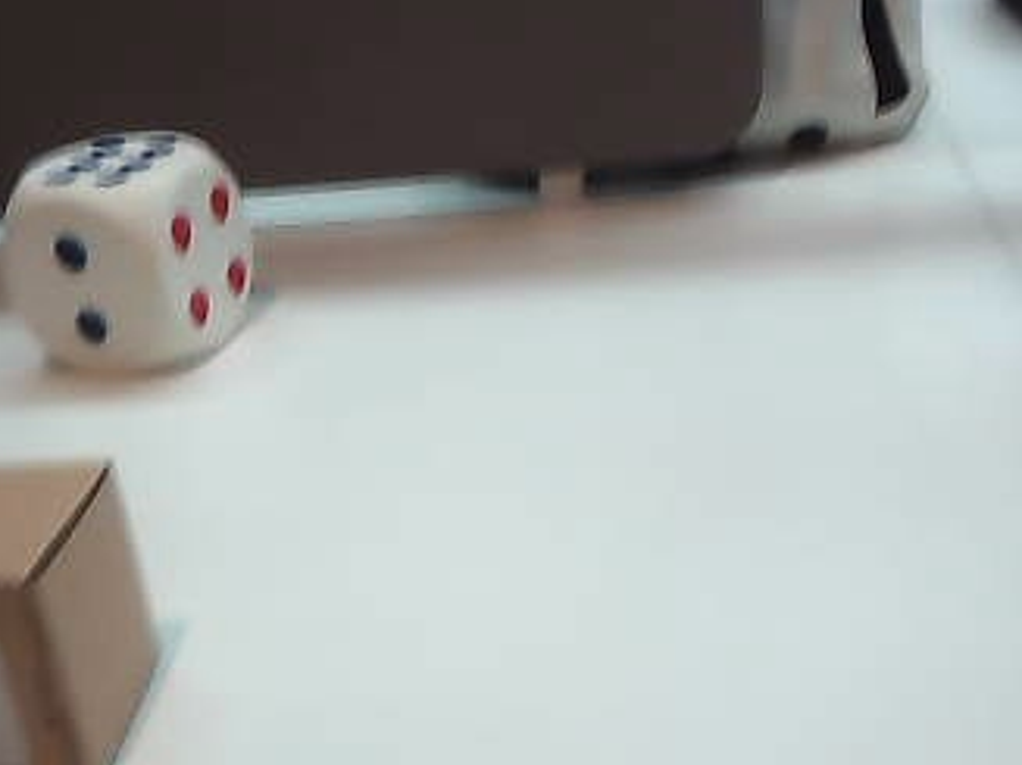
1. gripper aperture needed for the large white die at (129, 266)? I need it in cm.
Roughly 10.6 centimetres
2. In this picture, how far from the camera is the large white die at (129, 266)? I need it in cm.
Roughly 58.6 centimetres
